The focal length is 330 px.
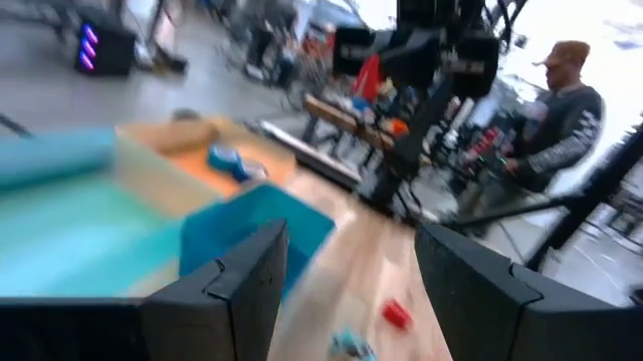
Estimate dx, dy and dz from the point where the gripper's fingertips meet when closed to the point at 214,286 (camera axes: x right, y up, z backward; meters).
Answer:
(-0.031, -0.001, 0.046)

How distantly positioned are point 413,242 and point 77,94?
2895mm

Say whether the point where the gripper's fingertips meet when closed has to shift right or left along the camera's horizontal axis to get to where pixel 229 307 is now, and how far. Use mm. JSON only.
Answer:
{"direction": "left", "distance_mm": 27}

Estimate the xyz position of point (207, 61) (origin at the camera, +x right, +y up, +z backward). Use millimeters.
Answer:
(-1909, 2003, -5319)

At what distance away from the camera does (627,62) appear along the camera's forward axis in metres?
3.456

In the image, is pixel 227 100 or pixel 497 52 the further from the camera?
pixel 227 100

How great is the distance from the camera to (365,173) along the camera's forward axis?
87.6cm

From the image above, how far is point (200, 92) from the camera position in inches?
156.39

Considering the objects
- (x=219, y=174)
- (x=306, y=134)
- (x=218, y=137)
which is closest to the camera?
(x=219, y=174)

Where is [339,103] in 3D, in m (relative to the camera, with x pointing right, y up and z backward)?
(0.091, 0.472, -1.929)

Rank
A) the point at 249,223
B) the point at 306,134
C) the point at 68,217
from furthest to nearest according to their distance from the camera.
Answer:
the point at 306,134
the point at 249,223
the point at 68,217

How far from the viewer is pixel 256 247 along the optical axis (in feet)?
0.272

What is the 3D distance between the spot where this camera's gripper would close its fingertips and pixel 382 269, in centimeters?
45.4

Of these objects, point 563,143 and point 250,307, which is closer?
point 250,307

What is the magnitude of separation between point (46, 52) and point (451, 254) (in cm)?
407.1

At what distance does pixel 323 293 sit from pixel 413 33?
326mm

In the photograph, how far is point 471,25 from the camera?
0.395 metres

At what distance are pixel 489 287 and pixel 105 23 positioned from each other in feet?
12.035

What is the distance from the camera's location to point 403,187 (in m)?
0.838

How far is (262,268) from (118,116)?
2917 millimetres

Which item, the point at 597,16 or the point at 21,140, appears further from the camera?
the point at 597,16

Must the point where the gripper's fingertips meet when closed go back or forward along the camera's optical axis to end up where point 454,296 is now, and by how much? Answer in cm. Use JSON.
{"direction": "back", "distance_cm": 2.8}

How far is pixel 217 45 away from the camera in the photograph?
5415mm

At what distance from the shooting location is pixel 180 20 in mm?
4837

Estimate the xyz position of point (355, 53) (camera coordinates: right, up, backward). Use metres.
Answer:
(0.038, 0.159, -0.397)

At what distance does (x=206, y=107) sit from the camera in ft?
11.749

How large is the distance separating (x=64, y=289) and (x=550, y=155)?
190.0cm
